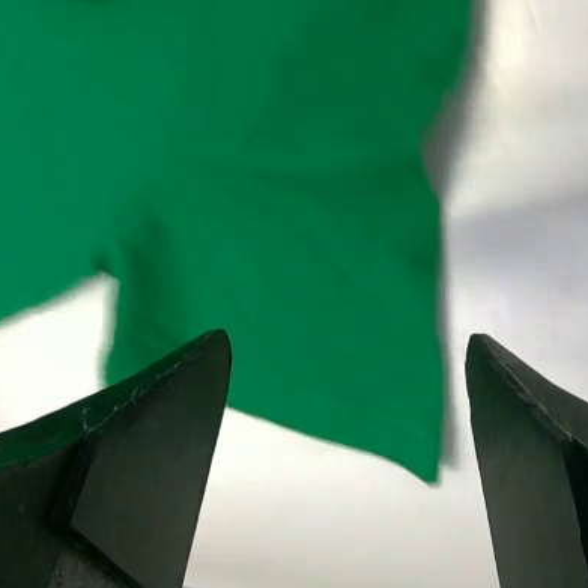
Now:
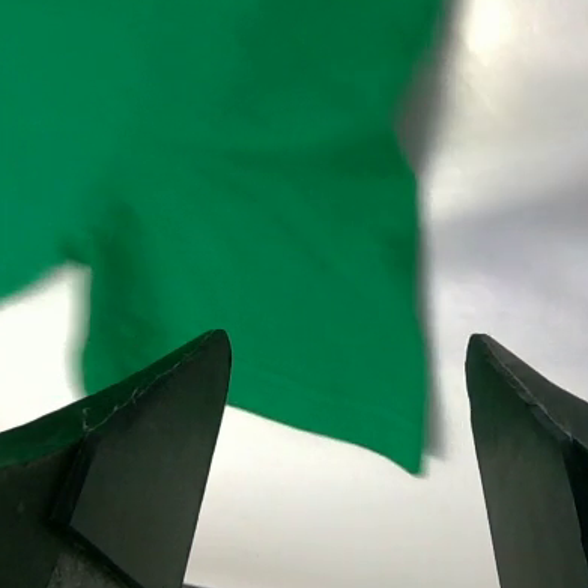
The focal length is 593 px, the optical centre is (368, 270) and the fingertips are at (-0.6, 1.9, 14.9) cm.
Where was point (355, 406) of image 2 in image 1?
[374, 417]
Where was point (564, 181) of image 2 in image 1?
[577, 202]
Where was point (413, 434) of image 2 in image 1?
[430, 444]
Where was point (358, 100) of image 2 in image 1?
[386, 126]
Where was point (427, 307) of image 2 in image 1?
[446, 322]
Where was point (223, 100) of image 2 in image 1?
[255, 123]
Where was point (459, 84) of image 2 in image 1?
[482, 115]
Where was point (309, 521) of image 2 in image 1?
[324, 529]
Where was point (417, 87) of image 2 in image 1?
[443, 116]
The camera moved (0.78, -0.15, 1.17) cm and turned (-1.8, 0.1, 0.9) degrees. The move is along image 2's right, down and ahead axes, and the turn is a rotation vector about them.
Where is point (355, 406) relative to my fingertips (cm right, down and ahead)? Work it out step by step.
Same point in image 1: (374, 417)
Lens distortion: small
Corrected for the turn = (374, 417) rotated by (1.8, -0.1, -0.9) degrees = (375, 397)
Shift in x = 375 - 355 = 20 px
Pixels from centre = 375 - 368 = 7 px
Depth = (focal length * move right - pixels from centre * move ahead) / shift = (593 * 0.78 - 7 * 1.17) / 20 = (462.54 - 8.19) / 20 = 454.35 / 20 = 22.7 cm
Right of the camera = (x - centre x) * depth / focal length = (355 - 368) * 22.7 / 593 = -0.5 cm
Down from the camera = (y - centre y) * depth / focal length = (406 - 270) * 22.7 / 593 = 5.2 cm
Offset = (right, down, depth) - fingertips = (-0.5, 5.2, 22.7) - (-0.6, 1.9, 14.9) = (0.1, 3.3, 7.8) cm
Between the fingers? no
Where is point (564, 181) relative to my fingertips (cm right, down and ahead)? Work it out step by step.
Same point in image 1: (577, 202)
Lens distortion: small, but the shift is too small to rely on once the turn is undone
Estimated depth: about 16.3 cm
Right of the camera = (x - centre x) * depth / focal length = (564 - 368) * 16.3 / 593 = 5.4 cm
Down from the camera = (y - centre y) * depth / focal length = (181 - 270) * 16.3 / 593 = -2.4 cm
Offset = (right, down, depth) - fingertips = (5.4, -2.4, 16.3) - (-0.6, 1.9, 14.9) = (6.0, -4.3, 1.4) cm
Between the fingers? no
